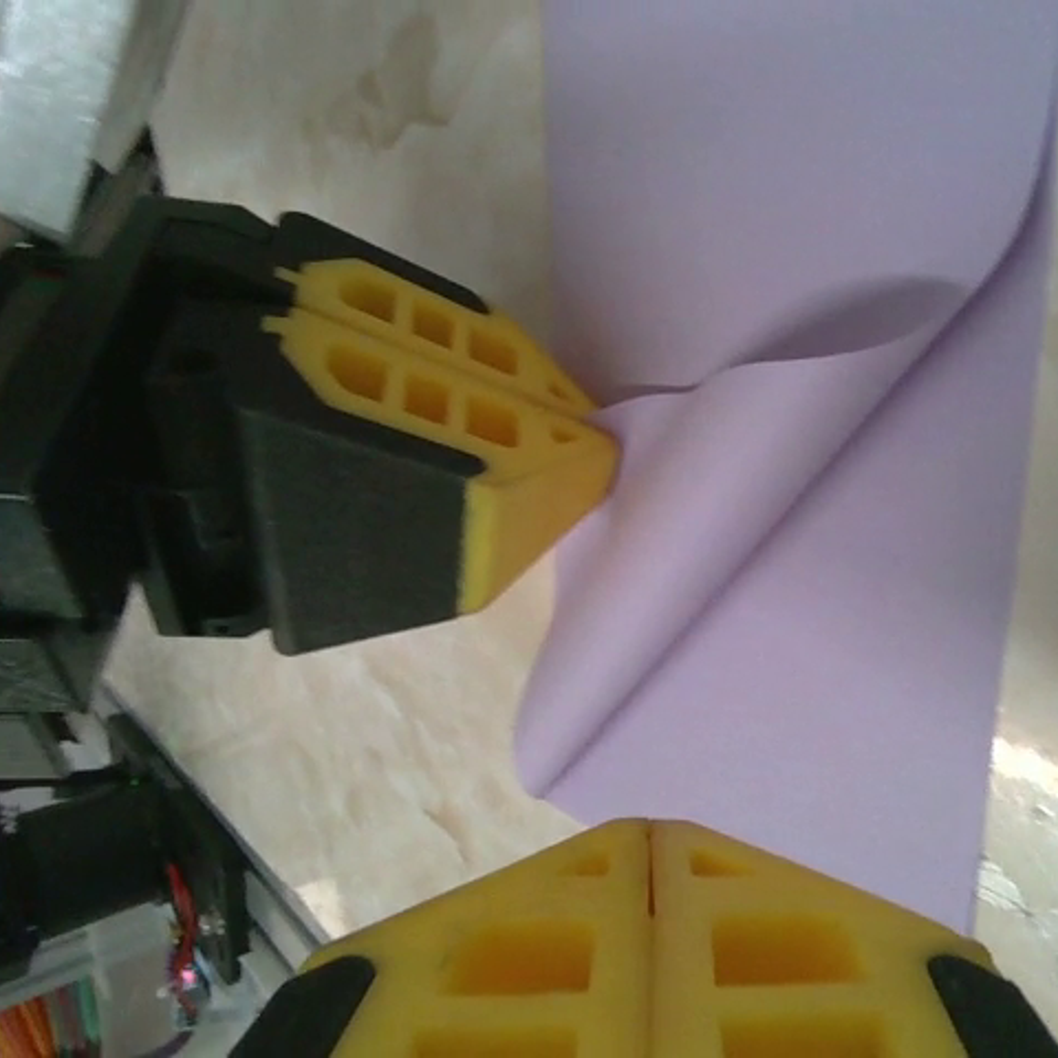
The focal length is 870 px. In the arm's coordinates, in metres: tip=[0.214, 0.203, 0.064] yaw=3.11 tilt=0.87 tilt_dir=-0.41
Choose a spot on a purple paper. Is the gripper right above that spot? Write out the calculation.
Purple paper: at (801, 188)
Going straight down, the gripper lands at: (916, 732)
Error right in the picture ~ -0.023 m
Error up in the picture ~ 0.081 m
Picture right, in the arm's axes = (cos(yaw), sin(yaw)) = (cos(3.11), sin(3.11)) = (-1.000, 0.032)
Picture up, in the arm's axes = (-sin(yaw), cos(yaw)) = (-0.032, -1.000)
Move = error right * picture right + error up * picture up = -0.023 * (-1.000, 0.032) + 0.081 * (-0.032, -1.000) = (0.020, -0.082) m
Goal = tip + move = (0.214, 0.203) + (0.020, -0.082) = (0.234, 0.121) m
Distance to move = sqrt(0.020**2 + (-0.082)**2) = 0.084 m
Lined up (within 0.02 m)? 0.084 >= 0.02, so no
